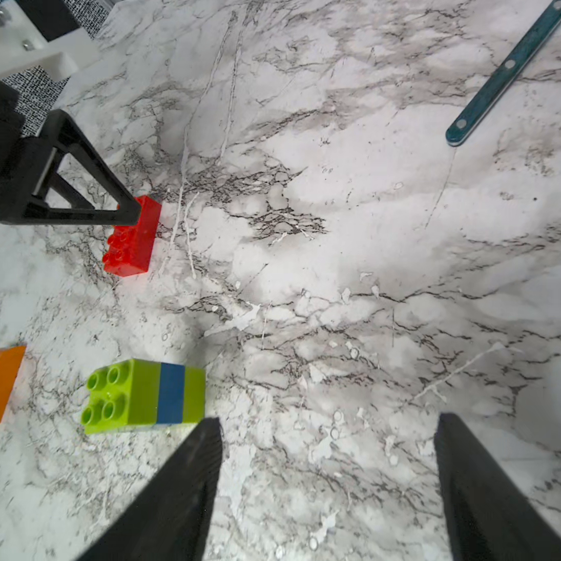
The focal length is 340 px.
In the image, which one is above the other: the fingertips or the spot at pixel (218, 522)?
the fingertips
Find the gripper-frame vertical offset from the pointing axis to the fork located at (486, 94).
up 7.0 cm
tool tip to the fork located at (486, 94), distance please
21.2 cm
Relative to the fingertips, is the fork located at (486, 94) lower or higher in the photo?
higher
